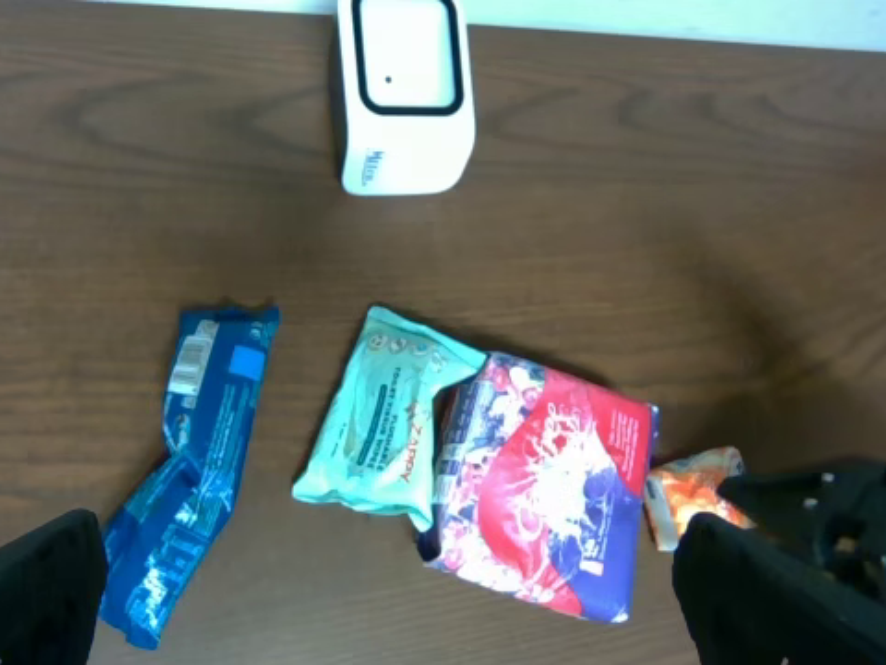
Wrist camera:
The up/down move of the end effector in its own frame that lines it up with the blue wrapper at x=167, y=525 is 14.8 centimeters down.
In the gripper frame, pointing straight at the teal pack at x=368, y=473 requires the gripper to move down.
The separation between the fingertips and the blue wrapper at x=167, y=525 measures 24.3 centimeters.
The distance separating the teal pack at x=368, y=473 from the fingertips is 24.4 centimeters.
